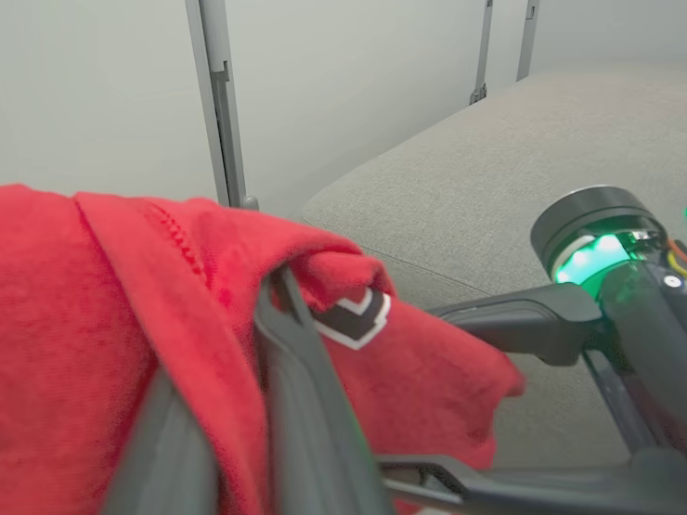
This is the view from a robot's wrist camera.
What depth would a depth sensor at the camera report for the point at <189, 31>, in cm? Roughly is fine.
64
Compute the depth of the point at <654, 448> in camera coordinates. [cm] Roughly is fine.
13
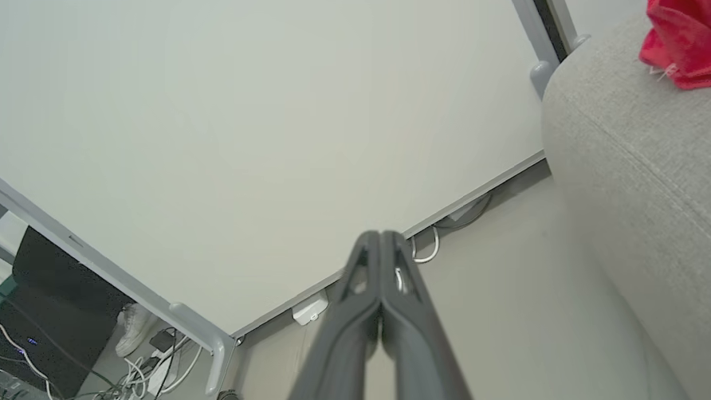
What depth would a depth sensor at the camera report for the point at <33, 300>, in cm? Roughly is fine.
150
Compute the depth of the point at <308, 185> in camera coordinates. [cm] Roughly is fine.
80
